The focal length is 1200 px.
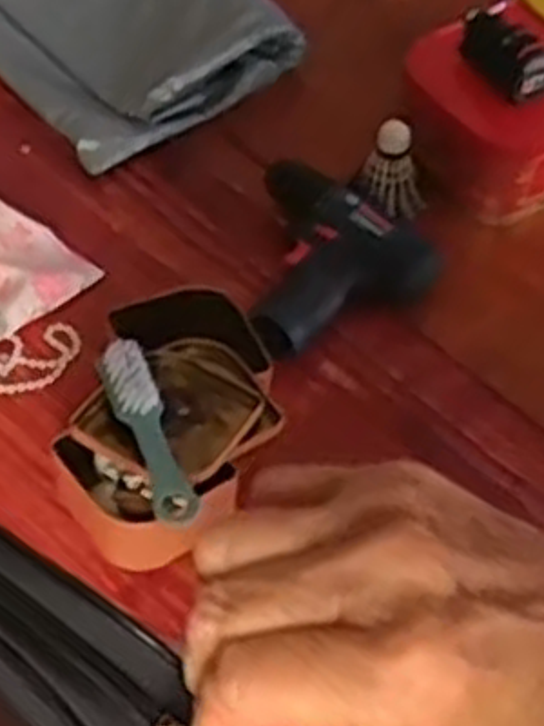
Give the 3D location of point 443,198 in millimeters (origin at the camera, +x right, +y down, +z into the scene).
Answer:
(138, -133, 1007)

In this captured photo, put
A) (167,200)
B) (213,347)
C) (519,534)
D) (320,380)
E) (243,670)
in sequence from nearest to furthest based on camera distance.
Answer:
(243,670) → (519,534) → (213,347) → (320,380) → (167,200)

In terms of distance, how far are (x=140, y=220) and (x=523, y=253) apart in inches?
12.52

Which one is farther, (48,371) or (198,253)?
(198,253)

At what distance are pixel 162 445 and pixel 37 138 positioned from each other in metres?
0.39

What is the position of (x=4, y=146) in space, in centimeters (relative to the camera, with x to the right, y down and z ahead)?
(-23.6, -19.1, 105.7)

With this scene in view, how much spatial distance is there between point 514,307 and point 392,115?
0.602 ft

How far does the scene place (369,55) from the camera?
3.683 feet

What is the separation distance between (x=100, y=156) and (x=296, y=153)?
0.551 feet

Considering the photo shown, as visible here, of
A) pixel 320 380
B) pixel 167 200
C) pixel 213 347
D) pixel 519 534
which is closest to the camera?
pixel 519 534

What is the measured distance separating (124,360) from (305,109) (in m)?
0.37

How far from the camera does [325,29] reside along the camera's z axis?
113.9 centimetres

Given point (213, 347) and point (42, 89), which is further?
point (42, 89)

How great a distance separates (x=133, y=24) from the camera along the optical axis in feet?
3.59

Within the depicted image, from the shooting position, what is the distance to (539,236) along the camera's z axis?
40.12 inches

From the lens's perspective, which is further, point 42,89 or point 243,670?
point 42,89

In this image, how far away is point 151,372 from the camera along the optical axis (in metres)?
0.82

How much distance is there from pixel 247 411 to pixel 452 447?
7.26 inches

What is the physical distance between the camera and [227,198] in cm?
105.2

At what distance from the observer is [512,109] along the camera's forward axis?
38.94 inches

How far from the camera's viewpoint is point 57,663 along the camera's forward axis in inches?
11.91

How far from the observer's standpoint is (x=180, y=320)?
2.865ft

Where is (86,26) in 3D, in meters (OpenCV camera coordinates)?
(-0.170, -0.306, 1.108)
